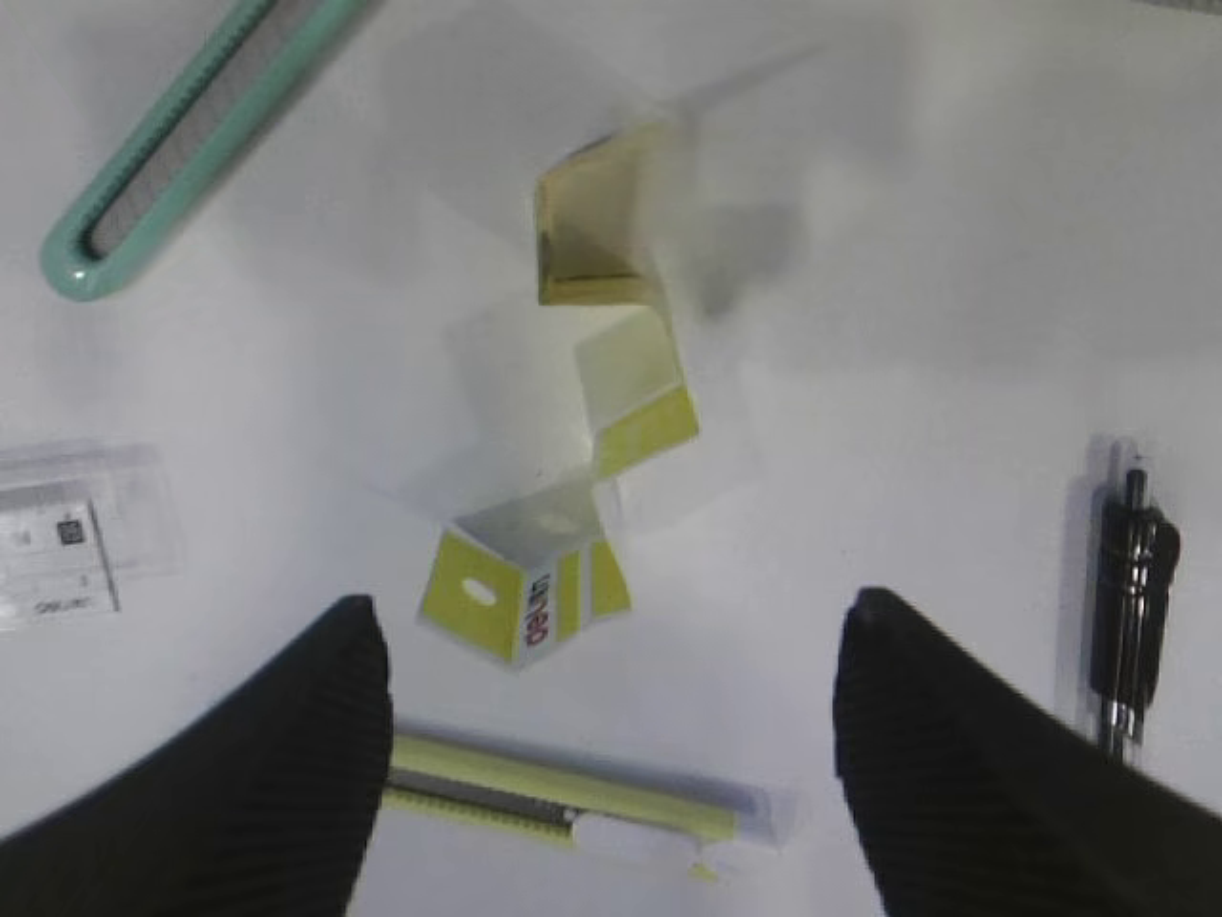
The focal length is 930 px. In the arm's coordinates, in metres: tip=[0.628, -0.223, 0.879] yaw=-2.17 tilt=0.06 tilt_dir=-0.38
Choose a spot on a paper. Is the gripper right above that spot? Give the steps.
Paper: at (594, 402)
Going straight down, the gripper lands at: (603, 458)
Offset right in the image ≈ -0.003 m
Offset up in the image ≈ 0.001 m
Image right, in the arm's axes = (cos(yaw), sin(yaw)) = (cos(-2.17), sin(-2.17)) = (-0.564, -0.826)
Image up, in the arm's axes = (-sin(yaw), cos(yaw)) = (0.826, -0.564)
Move = offset right * image right + offset up * image up = -0.003 * (-0.564, -0.826) + 0.001 * (0.826, -0.564) = (0.003, 0.002) m
New position = tip + move = (0.628, -0.223) + (0.003, 0.002) = (0.631, -0.221) m
Distance to move = sqrt(0.003^2 + 0.002^2) = 0.004 m
Lined up (within 0.02 m)? 0.004 < 0.02, so yes
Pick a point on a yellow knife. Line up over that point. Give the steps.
Yellow knife: at (575, 805)
Going straight down, the gripper lands at: (603, 458)
Offset right in the image ≈ -0.007 m
Offset up in the image ≈ -0.089 m
Image right, in the arm's axes = (cos(yaw), sin(yaw)) = (cos(-2.17), sin(-2.17)) = (-0.564, -0.826)
Image up, in the arm's axes = (-sin(yaw), cos(yaw)) = (0.826, -0.564)
Move = offset right * image right + offset up * image up = -0.007 * (-0.564, -0.826) + (-0.089) * (0.826, -0.564) = (-0.070, 0.056) m
New position = tip + move = (0.628, -0.223) + (-0.070, 0.056) = (0.558, -0.167) m
Distance to move = sqrt((-0.070)^2 + 0.056^2) = 0.090 m
Lined up before the move (within 0.02 m)? 0.090 >= 0.02, so no
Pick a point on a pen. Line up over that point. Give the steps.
Pen: at (1127, 595)
Going straight down, the gripper lands at: (603, 458)
Offset right in the image ≈ 0.111 m
Offset up in the image ≈ -0.038 m
Image right, in the arm's axes = (cos(yaw), sin(yaw)) = (cos(-2.17), sin(-2.17)) = (-0.564, -0.826)
Image up, in the arm's axes = (-sin(yaw), cos(yaw)) = (0.826, -0.564)
Move = offset right * image right + offset up * image up = 0.111 * (-0.564, -0.826) + (-0.038) * (0.826, -0.564) = (-0.094, -0.070) m
New position = tip + move = (0.628, -0.223) + (-0.094, -0.070) = (0.534, -0.293) m
Distance to move = sqrt((-0.094)^2 + (-0.070)^2) = 0.117 m
Lined up before the move (within 0.02 m)? 0.117 >= 0.02, so no
